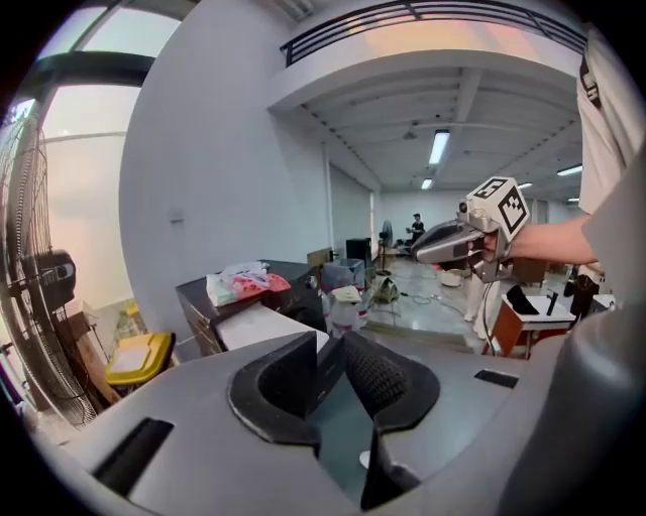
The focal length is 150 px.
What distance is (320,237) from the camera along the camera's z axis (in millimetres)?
2270

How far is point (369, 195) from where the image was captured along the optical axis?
5.236 metres

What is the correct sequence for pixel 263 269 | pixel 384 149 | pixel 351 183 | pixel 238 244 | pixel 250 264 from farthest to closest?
pixel 351 183 → pixel 384 149 → pixel 238 244 → pixel 250 264 → pixel 263 269

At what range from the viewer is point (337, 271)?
2.067 meters

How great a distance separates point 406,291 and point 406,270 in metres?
1.365

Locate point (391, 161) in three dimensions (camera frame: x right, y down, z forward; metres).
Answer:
(1.606, -2.419, 3.303)

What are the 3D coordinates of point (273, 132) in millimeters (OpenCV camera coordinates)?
(-569, -1324, 1292)

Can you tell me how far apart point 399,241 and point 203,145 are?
6005 millimetres

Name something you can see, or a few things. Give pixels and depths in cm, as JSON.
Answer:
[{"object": "drawer", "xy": [264, 328], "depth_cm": 39.5}]

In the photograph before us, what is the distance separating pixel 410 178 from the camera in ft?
14.801

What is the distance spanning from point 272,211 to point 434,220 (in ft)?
17.206

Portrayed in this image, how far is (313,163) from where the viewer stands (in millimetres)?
1986

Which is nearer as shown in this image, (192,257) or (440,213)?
(192,257)

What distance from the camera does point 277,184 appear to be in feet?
4.768

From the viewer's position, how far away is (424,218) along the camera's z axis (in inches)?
184.09

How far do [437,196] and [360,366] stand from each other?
6.123 m

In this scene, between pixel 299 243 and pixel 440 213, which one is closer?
pixel 299 243

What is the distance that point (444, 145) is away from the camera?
1632mm
